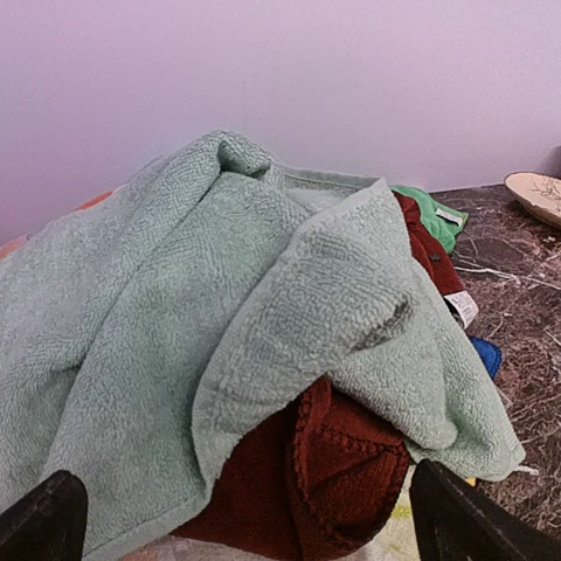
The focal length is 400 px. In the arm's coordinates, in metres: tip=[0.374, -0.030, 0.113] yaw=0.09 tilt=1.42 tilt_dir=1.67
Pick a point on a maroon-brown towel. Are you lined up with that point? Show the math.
Maroon-brown towel: at (326, 462)
Going straight down, the gripper lands at: (256, 558)
Error right in the image ≈ 0.031 m
Error up in the image ≈ 0.039 m
Image right, in the arm's axes = (cos(yaw), sin(yaw)) = (cos(0.09), sin(0.09)) = (0.996, 0.090)
Image up, in the arm's axes = (-sin(yaw), cos(yaw)) = (-0.090, 0.996)
Move = error right · image right + error up · image up = 0.031 · (0.996, 0.090) + 0.039 · (-0.090, 0.996) = (0.027, 0.042) m
New position = tip + move = (0.374, -0.030) + (0.027, 0.042) = (0.401, 0.012) m
Distance to move = √(0.027² + 0.042²) = 0.050 m
Lined up (within 0.02 m)? 0.050 ≥ 0.02, so no
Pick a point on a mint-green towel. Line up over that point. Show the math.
Mint-green towel: at (181, 317)
Going straight down, the gripper lands at: (256, 558)
Error right in the image ≈ -0.022 m
Error up in the image ≈ 0.063 m
Image right, in the arm's axes = (cos(yaw), sin(yaw)) = (cos(0.09), sin(0.09)) = (0.996, 0.090)
Image up, in the arm's axes = (-sin(yaw), cos(yaw)) = (-0.090, 0.996)
Move = error right · image right + error up · image up = -0.022 · (0.996, 0.090) + 0.063 · (-0.090, 0.996) = (-0.028, 0.061) m
New position = tip + move = (0.374, -0.030) + (-0.028, 0.061) = (0.346, 0.031) m
Distance to move = √((-0.028)² + 0.061²) = 0.067 m
Lined up before moving (within 0.02 m)? 0.067 ≥ 0.02, so no
